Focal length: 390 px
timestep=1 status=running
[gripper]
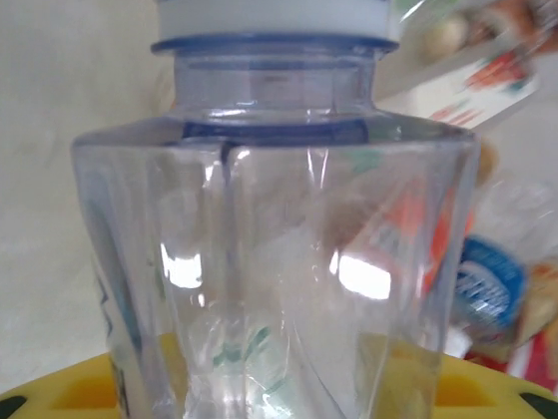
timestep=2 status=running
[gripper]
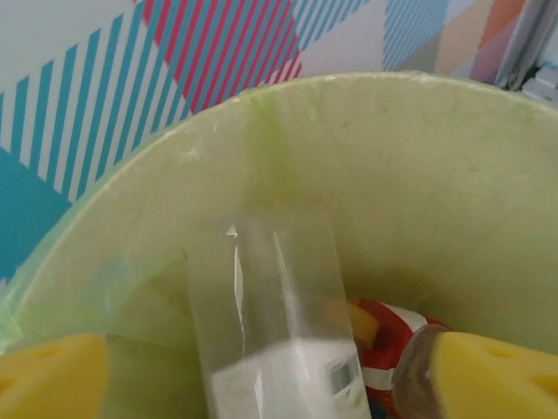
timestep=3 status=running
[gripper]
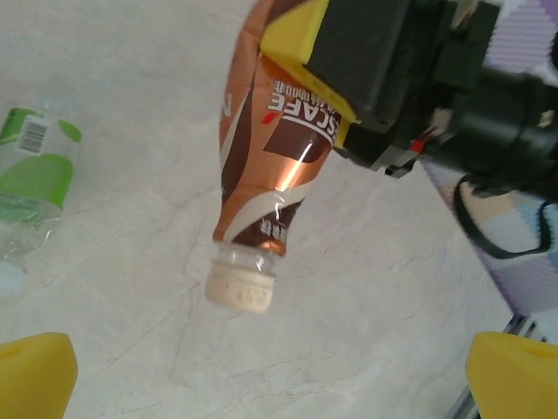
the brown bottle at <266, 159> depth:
18.7 cm
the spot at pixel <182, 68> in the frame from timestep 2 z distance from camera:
21.3 cm
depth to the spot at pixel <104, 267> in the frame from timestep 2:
17.5 cm
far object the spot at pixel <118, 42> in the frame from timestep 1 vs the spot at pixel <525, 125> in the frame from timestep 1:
The spot at pixel <525, 125> in the frame from timestep 1
